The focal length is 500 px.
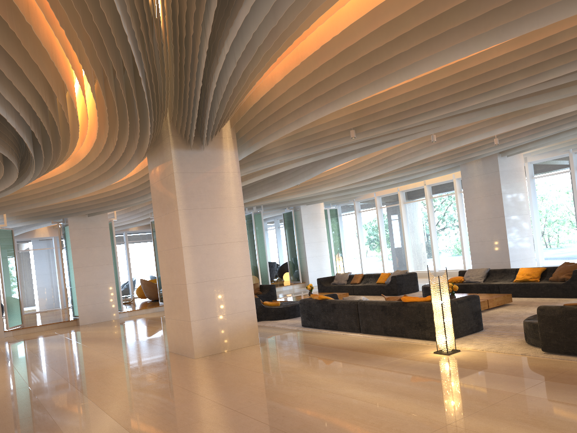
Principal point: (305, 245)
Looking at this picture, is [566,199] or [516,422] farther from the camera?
[566,199]

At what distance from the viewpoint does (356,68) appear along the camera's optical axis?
20.3 feet

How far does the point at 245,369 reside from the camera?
7.15m

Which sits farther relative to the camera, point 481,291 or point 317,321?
point 481,291

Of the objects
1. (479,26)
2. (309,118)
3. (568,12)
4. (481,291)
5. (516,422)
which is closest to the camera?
(516,422)

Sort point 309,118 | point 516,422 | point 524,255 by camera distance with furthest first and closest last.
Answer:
point 524,255 → point 309,118 → point 516,422

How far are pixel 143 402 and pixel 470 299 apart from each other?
4.89m

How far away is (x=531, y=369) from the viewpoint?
5.49 meters

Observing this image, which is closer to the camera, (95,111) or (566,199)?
(95,111)

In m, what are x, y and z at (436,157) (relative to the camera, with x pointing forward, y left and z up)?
(13.86, -3.64, 2.43)

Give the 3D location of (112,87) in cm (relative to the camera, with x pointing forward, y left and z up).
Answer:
(617, 239, 194)

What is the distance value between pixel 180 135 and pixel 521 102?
563 cm

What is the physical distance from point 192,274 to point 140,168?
4.67 meters

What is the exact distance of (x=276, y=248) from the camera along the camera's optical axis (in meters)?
28.5

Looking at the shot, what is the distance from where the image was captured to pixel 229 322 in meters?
8.73

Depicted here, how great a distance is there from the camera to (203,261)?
8.54 metres

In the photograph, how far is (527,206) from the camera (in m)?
14.3

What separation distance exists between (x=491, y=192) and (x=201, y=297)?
9.12m

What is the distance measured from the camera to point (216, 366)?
756 centimetres

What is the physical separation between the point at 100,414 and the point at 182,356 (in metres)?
2.98

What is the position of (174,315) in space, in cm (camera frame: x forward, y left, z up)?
(893, 235, -125)

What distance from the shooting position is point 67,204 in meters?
15.1

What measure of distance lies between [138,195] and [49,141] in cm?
511
